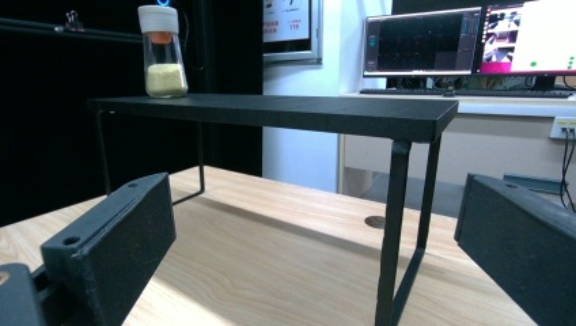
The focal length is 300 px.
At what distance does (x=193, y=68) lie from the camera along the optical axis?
4.361ft

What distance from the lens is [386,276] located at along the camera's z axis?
0.20 meters

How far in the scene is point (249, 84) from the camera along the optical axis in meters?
1.44

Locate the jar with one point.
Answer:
(163, 52)
